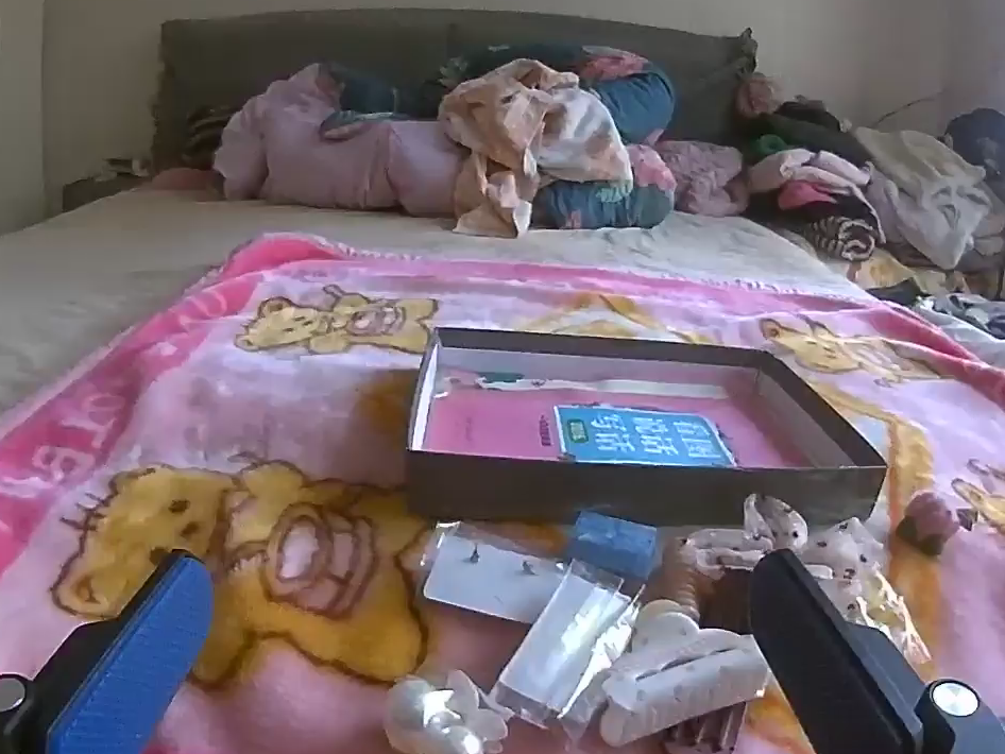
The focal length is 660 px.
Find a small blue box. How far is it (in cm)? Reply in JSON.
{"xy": [613, 545], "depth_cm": 30.6}
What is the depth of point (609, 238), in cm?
129.1
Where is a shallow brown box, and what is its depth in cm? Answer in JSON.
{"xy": [639, 484], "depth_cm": 35.0}
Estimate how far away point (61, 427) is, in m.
0.417
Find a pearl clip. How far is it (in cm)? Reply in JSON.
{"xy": [435, 729], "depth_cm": 20.7}
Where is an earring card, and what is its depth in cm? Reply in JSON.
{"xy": [489, 579], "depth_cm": 29.7}
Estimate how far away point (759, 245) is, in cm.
135.4
